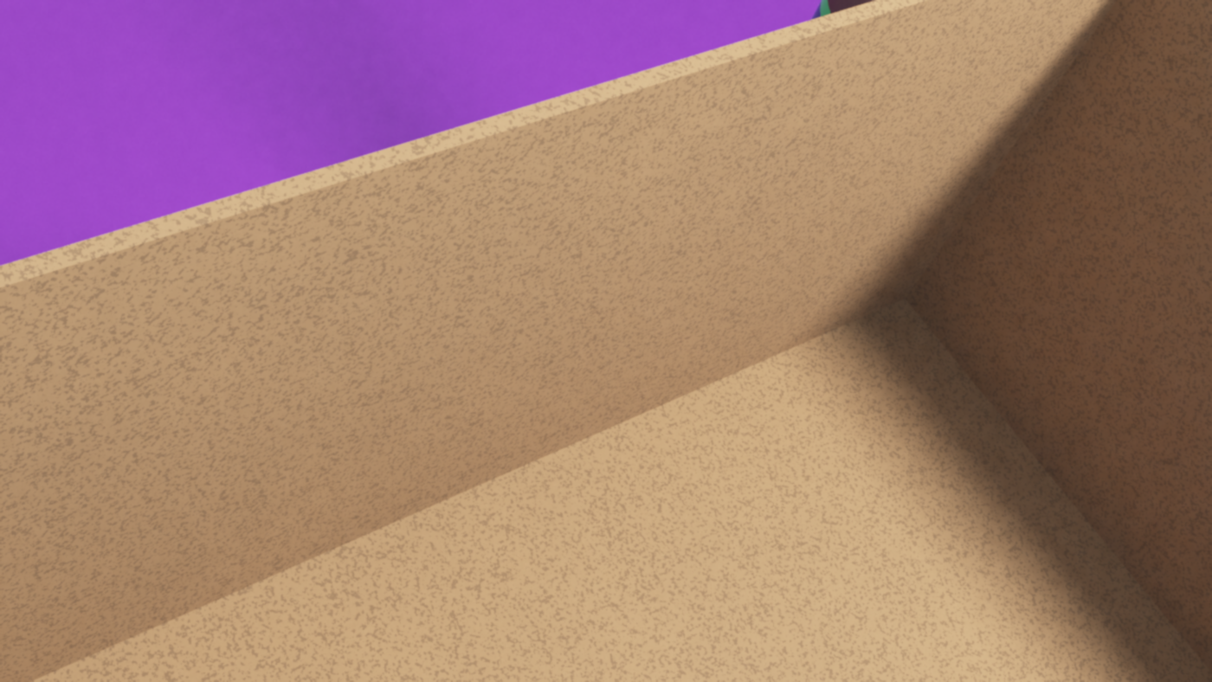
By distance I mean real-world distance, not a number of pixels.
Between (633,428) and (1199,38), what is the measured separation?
0.25m

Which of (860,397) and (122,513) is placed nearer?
(122,513)

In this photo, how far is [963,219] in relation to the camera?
0.74m

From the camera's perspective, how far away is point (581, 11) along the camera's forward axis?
2.02 metres

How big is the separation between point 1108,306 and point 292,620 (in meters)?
0.33

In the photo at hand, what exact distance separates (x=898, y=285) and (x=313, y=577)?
0.29 metres

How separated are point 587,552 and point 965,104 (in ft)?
0.70

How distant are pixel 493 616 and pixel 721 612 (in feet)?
0.29

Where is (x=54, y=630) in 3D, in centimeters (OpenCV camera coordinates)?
(-16.8, 8.8, 54.3)

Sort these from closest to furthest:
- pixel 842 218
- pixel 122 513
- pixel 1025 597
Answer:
pixel 122 513 → pixel 842 218 → pixel 1025 597

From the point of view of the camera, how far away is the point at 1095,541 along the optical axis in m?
0.73

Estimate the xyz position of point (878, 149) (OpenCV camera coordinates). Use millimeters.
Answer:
(95, -67, 622)

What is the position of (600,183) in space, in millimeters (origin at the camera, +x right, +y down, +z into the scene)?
(-2, -46, 517)

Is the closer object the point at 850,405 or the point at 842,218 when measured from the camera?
the point at 842,218

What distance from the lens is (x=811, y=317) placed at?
725 millimetres

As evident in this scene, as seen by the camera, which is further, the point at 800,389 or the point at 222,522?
the point at 800,389

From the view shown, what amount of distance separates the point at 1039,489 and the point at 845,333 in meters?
0.10

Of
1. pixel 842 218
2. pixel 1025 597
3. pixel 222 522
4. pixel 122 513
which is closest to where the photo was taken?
pixel 122 513

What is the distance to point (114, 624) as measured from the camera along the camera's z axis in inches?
22.26

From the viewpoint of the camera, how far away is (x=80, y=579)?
526mm

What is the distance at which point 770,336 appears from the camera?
714mm

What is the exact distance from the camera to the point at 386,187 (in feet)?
1.47

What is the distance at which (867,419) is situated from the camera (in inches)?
28.81
